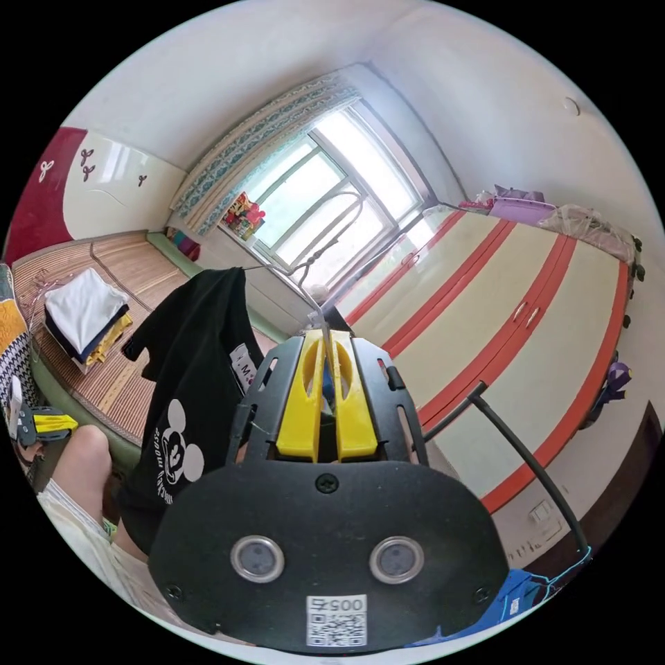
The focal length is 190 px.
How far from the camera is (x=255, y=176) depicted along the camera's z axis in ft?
5.50

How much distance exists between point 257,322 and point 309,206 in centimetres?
162.9

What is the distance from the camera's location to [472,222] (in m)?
1.29

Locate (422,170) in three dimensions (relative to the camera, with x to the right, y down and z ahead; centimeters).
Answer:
(118.7, -224.0, 188.6)

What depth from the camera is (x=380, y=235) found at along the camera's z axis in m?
2.56

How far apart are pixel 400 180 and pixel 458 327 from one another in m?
2.52

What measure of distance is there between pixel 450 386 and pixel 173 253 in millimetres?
2680

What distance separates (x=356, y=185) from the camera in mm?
2145

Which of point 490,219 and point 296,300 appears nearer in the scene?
point 490,219

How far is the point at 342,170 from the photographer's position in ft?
6.61

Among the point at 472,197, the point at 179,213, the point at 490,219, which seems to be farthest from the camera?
the point at 472,197

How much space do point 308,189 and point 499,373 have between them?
2.72 metres

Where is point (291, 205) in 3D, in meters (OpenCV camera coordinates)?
(-0.545, -1.687, 2.133)

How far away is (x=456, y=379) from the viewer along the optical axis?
2.731ft

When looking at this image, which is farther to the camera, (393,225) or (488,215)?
(393,225)

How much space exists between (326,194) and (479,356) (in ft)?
8.28

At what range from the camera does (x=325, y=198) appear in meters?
2.18

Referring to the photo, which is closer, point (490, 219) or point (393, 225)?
point (490, 219)

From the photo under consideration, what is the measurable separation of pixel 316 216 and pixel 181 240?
5.642 feet

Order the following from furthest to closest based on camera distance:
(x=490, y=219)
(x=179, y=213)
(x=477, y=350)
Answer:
(x=179, y=213)
(x=490, y=219)
(x=477, y=350)

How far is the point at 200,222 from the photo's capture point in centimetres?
159.9

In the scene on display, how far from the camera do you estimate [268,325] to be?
2.37 m

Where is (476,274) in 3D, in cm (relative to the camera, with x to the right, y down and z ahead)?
(93.7, -41.1, 104.3)
